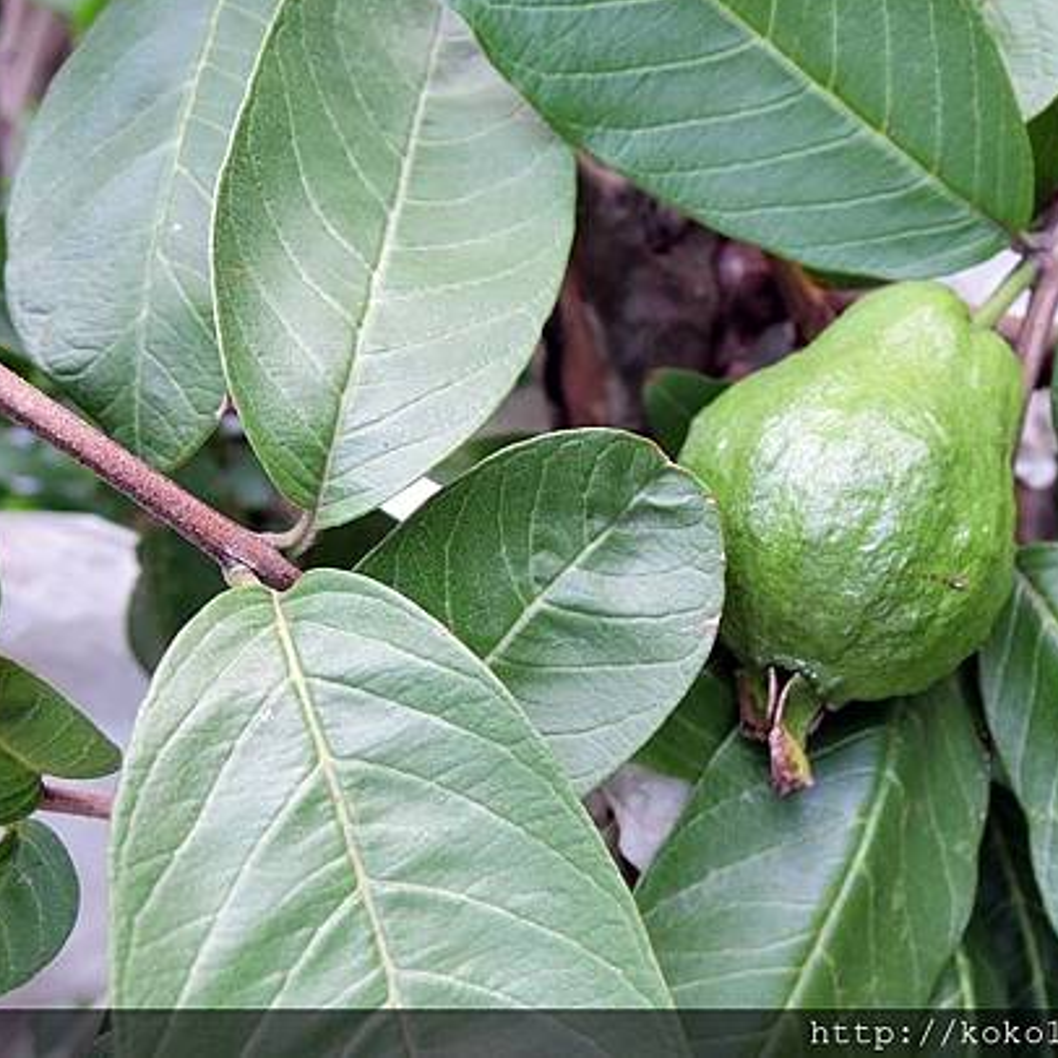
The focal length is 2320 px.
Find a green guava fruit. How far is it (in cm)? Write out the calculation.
Location: (869, 499)
Edges: (822, 702), (921, 285)
Span in pixels = sqrt((921 - 822)^2 + (702 - 285)^2) = 429 px
True span ≈ 7.2 cm
Depth = focal length * true span / span in pixels = 2320 * 7.2 / 429 = 38.9 cm
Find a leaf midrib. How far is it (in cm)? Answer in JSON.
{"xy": [178, 170], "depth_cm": 41.8}
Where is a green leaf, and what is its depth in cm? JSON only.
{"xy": [381, 238], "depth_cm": 40.0}
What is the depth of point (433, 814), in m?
0.345
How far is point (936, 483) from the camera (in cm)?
38.6
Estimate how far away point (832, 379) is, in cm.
39.5
